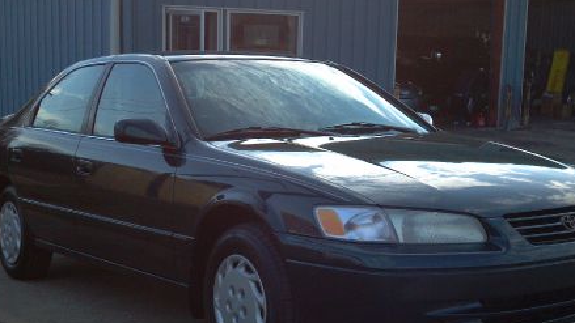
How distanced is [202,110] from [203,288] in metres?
1.02

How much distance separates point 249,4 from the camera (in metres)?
14.2

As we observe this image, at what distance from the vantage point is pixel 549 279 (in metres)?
4.03

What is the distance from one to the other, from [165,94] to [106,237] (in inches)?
37.2

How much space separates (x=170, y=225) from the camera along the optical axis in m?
4.88

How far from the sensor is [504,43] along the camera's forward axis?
18.2 meters

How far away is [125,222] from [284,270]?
4.73 ft

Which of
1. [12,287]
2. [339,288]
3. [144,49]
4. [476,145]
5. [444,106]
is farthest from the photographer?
[444,106]

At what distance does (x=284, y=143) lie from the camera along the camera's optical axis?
4.87m

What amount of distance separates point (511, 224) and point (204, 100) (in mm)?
1959

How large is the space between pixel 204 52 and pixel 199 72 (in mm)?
387

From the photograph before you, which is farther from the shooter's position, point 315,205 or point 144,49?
point 144,49

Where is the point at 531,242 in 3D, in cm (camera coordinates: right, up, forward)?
(109, -36, 405)

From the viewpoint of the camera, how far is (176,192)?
191 inches

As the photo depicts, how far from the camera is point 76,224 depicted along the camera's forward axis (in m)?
5.71

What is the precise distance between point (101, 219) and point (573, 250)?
9.02ft

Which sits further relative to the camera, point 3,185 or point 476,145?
point 3,185

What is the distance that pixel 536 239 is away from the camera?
13.4 ft

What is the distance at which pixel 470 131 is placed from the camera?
1809 centimetres

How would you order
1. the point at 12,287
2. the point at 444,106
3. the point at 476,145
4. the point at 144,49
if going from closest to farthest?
the point at 476,145 → the point at 12,287 → the point at 144,49 → the point at 444,106

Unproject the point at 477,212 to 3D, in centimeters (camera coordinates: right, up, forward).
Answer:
(84, -23, 401)

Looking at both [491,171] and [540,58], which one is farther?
[540,58]

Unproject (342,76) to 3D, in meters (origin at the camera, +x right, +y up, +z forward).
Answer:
(0.36, 0.56, 6.01)
